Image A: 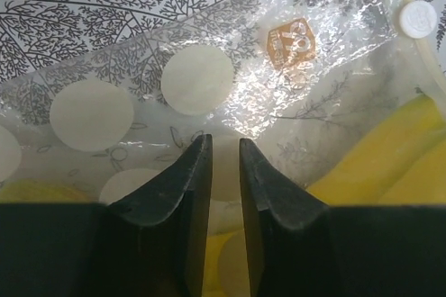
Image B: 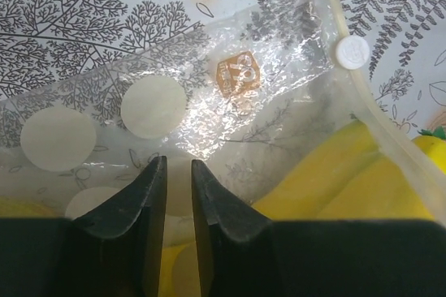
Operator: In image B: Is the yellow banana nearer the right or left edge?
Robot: right
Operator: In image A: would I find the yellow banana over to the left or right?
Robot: right
